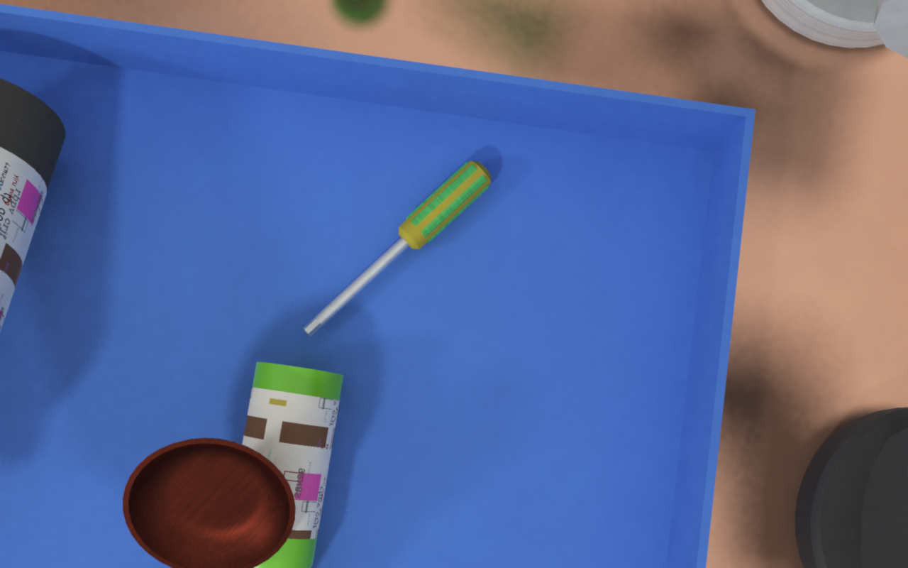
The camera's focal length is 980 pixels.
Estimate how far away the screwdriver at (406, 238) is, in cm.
60.1
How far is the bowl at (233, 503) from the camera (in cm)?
51.0
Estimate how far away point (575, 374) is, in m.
0.607
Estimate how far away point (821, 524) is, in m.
0.563
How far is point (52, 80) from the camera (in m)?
0.636
